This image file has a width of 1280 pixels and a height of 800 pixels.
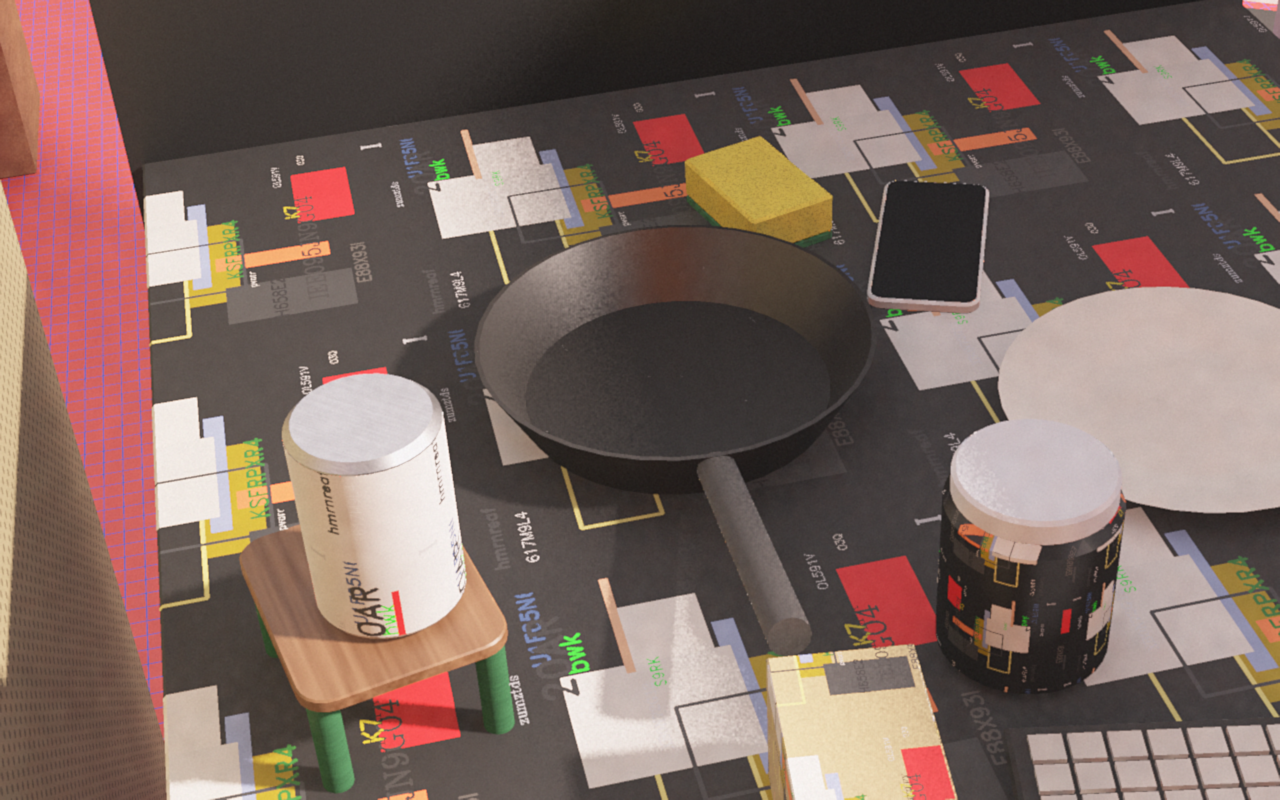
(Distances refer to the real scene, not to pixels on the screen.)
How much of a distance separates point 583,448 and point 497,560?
78mm

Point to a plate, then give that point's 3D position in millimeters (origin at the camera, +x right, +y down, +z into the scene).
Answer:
(1162,391), at (311, -5, 1162)

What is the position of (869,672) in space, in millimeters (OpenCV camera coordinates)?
(104, 124, 887)

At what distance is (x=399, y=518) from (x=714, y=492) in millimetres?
213

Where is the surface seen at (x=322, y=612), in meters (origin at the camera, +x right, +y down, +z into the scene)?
(-0.154, 0.103, 0.946)

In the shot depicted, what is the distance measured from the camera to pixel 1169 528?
107.2 cm

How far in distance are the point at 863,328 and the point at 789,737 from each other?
371 mm

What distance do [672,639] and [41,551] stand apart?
53.1 centimetres

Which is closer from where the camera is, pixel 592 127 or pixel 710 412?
pixel 710 412

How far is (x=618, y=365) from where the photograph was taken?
1211 millimetres

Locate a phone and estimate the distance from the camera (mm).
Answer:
(929,247), 1290 mm

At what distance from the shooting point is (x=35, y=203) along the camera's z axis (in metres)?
3.033

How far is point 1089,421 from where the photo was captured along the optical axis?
114.3 centimetres

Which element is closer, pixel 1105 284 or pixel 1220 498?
pixel 1220 498

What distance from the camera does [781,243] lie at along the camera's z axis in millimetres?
1237

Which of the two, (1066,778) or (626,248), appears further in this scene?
(626,248)

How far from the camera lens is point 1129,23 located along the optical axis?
1543mm

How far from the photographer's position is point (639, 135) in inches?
56.83

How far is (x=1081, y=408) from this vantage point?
1.153 meters
